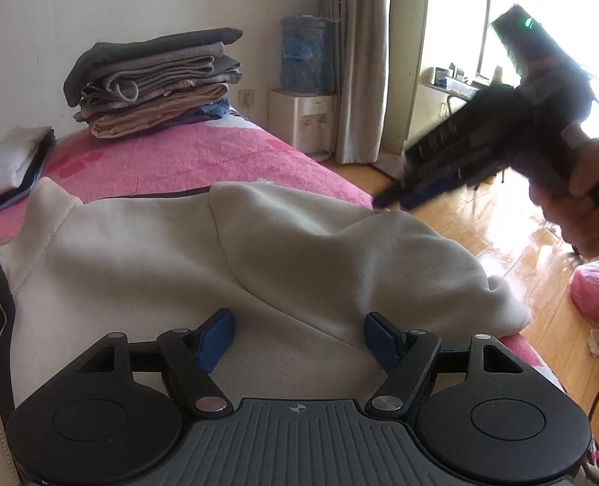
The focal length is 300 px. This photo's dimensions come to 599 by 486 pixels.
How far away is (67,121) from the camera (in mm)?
924

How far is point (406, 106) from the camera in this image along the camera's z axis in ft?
4.558

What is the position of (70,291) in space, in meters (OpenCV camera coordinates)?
(-0.142, 0.029, 0.143)

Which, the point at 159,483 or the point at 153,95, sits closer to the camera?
the point at 159,483

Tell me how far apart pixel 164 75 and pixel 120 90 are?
6.8 cm

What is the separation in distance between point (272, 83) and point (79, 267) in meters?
1.440

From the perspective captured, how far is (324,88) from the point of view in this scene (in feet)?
4.124

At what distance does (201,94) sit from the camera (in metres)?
0.409

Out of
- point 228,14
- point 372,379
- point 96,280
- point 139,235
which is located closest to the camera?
point 372,379

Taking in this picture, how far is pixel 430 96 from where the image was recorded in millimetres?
1393

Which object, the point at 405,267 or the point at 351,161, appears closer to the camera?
the point at 405,267

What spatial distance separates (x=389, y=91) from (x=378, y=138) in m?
0.309

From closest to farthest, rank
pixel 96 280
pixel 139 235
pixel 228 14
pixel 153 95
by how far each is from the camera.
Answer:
pixel 96 280
pixel 139 235
pixel 153 95
pixel 228 14

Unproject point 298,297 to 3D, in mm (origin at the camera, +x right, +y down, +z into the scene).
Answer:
(-1, 28, 155)

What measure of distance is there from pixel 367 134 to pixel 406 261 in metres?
1.340

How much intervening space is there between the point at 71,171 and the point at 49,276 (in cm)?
25.5

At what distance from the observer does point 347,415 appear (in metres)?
0.058

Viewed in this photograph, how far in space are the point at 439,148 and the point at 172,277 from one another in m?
0.173

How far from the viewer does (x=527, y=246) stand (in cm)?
106.9

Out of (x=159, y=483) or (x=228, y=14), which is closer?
(x=159, y=483)

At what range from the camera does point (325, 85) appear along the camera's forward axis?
1.250 m

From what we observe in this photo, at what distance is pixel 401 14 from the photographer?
110.5cm

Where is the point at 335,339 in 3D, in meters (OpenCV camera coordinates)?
(0.018, 0.048, 0.142)
